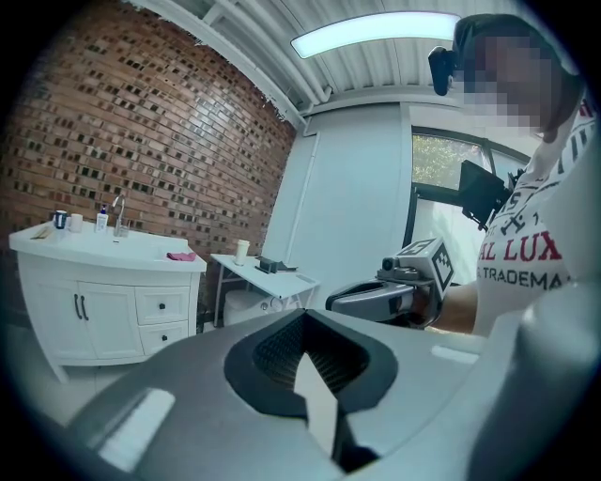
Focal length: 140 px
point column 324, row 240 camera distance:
1.39 meters
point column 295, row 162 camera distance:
1.80 meters
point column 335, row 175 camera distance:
1.46 meters
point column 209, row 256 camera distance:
1.22 meters
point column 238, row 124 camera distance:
1.15 meters
